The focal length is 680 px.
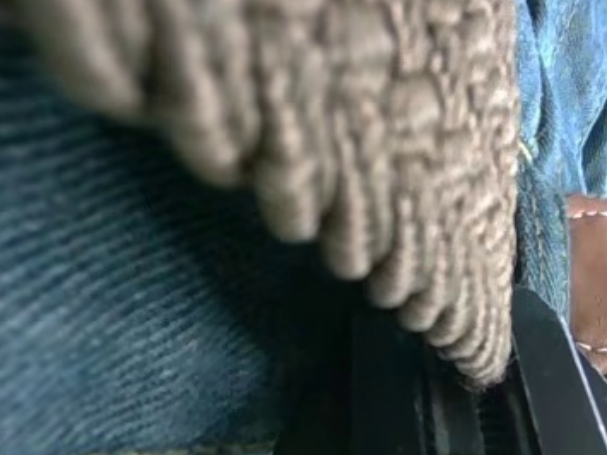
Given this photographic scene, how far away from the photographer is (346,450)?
6.0cm

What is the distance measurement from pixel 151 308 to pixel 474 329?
0.031 metres

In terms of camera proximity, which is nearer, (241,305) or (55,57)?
(55,57)

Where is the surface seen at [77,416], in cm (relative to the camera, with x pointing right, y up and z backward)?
(-2.1, -1.8, -6.4)

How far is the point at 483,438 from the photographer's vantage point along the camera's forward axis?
6.4 cm

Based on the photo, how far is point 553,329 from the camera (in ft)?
0.228

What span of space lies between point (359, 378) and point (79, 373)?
0.026 metres

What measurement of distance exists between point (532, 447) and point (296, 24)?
0.132 ft

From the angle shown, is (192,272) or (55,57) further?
(192,272)

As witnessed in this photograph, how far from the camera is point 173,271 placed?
6.7 centimetres

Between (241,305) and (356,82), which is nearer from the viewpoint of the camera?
(356,82)

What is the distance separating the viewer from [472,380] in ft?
0.210

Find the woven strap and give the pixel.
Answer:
[354, 105]

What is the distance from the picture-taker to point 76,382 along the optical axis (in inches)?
2.46

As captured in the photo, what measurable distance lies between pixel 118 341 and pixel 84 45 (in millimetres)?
29

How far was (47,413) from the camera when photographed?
0.062m

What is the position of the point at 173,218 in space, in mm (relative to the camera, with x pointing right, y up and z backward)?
(-12, 1, -66)

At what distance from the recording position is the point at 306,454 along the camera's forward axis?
2.43 inches
